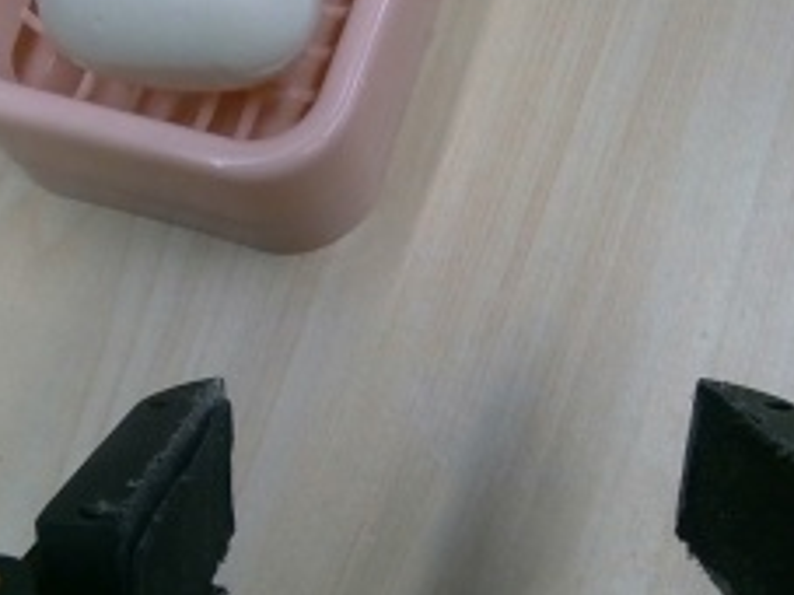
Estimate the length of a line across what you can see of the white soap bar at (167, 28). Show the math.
Real size ~ 4.7 cm
Opposite edges: (47, 28), (313, 28)
Size in pixels = 313 - 47 = 266 px
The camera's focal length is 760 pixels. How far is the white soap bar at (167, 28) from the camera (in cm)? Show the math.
Depth = focal length * real size / size in pixels = 760 * 4.7 / 266 = 13.4 cm
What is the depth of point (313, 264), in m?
0.162
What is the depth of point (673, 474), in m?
0.151
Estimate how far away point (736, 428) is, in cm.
8.8
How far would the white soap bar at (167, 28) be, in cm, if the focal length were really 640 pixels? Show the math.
Depth = focal length * real size / size in pixels = 640 * 4.7 / 266 = 11.3 cm
